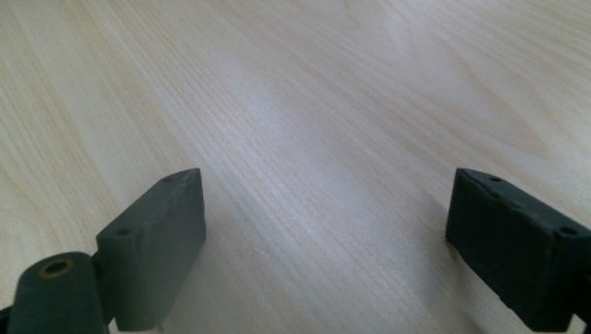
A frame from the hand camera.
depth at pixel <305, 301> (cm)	9.3
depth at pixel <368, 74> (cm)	13.7
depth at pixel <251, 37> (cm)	14.9
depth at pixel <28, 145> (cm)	12.1
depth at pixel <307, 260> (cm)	9.9
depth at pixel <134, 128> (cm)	12.4
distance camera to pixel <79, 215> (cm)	10.6
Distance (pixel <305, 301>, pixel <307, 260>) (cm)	1.2
